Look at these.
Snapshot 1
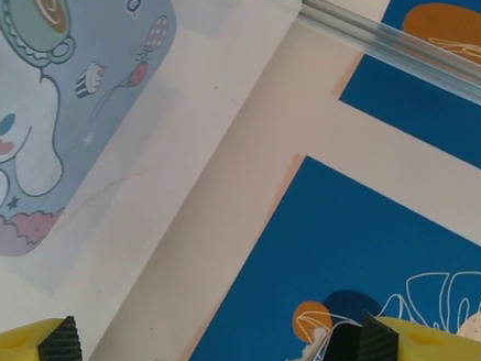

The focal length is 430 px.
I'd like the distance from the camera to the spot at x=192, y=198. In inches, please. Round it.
Somewhere near 28 in.
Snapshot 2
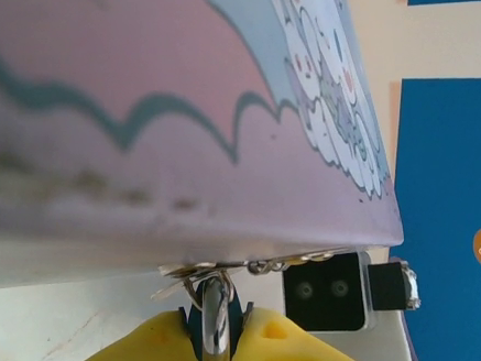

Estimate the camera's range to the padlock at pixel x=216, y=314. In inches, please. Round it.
3 in, roughly.
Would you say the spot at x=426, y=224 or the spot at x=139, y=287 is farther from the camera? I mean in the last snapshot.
The spot at x=426, y=224 is further.
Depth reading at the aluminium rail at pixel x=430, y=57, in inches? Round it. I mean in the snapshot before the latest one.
About 29 in.
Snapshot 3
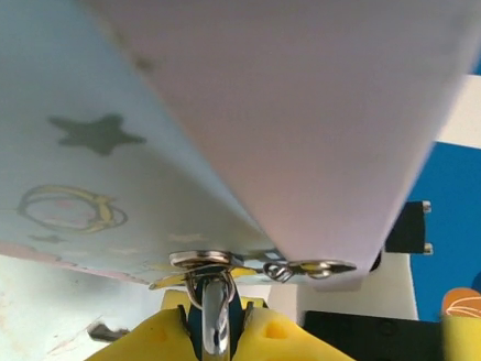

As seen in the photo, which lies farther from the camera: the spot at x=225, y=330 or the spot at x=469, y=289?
It would be the spot at x=469, y=289.
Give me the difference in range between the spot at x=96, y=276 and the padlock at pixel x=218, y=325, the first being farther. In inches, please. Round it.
The gap is 5 in.
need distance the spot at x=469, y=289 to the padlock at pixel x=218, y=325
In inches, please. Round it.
Just about 25 in.
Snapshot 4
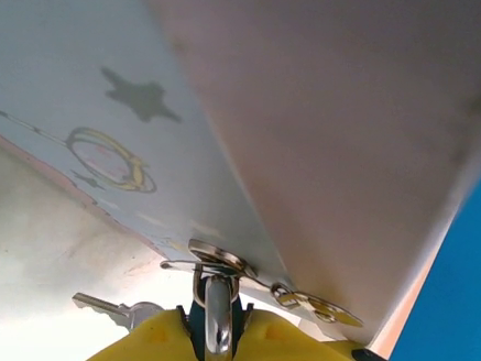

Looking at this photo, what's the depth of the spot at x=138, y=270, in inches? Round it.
Around 7 in.
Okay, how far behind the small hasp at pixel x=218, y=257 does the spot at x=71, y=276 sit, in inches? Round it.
2 in, approximately.
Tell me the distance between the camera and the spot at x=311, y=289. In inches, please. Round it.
It's 4 in away.
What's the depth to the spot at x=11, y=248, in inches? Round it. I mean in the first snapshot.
Estimated at 7 in.
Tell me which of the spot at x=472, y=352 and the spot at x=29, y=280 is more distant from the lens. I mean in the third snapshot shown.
The spot at x=29, y=280 is the farther one.
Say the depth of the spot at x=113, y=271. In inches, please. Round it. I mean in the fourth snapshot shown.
Estimated at 6 in.
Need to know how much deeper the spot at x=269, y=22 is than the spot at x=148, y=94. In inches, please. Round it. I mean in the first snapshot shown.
Depth difference is 9 in.
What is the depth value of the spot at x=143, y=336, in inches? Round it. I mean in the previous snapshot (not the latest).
The camera is 3 in from the spot at x=143, y=336.
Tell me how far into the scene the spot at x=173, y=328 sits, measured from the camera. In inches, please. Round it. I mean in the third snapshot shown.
It's 3 in away.
